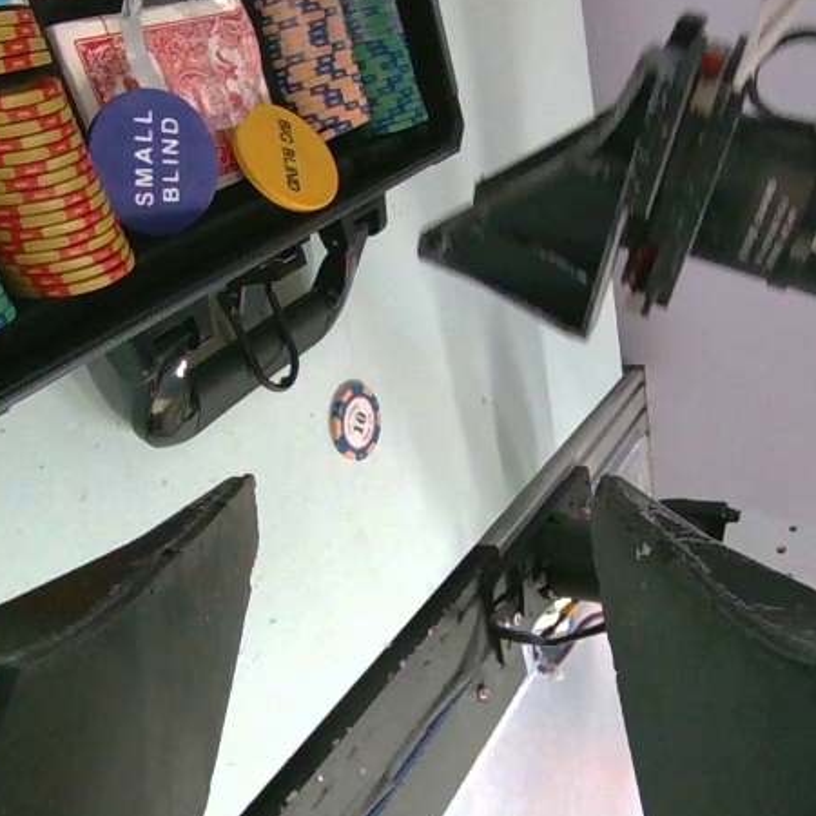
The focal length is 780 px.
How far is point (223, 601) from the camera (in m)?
0.122
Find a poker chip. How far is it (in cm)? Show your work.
Pixel: (354, 403)
Edge pixels: (354, 381), (354, 459)
Apparent size = 459 - 381 = 78 px
Real size: about 4.2 cm
Distance = focal length * real size / apparent size = 780 * 4.2 / 78 = 42.0 cm
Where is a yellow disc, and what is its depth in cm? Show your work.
Pixel: (283, 156)
Edge pixels: (245, 119), (328, 202)
Apparent size = sqrt((328 - 245)^2 + (202 - 119)^2) = 117 px
Real size: about 4.4 cm
Distance = focal length * real size / apparent size = 780 * 4.4 / 117 = 29.3 cm
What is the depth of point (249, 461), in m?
0.350
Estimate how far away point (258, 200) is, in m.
0.295
